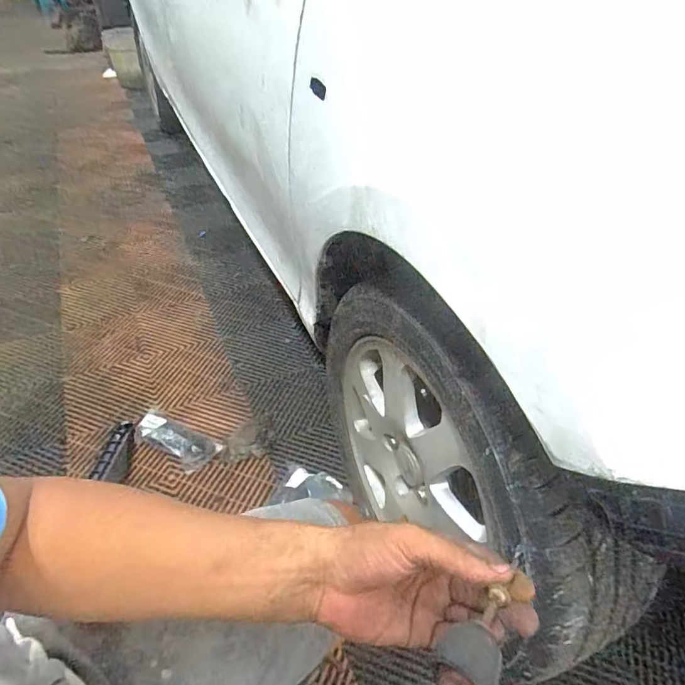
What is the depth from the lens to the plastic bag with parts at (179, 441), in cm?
105.9
